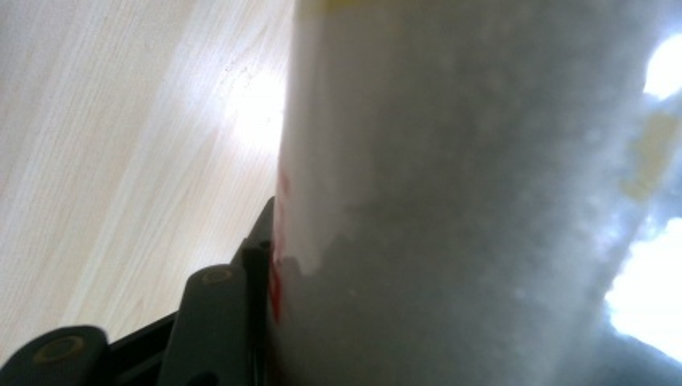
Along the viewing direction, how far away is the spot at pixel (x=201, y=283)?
7.1 cm
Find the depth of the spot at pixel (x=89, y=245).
20.3 cm
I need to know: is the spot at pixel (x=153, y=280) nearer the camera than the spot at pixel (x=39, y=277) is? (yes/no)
No
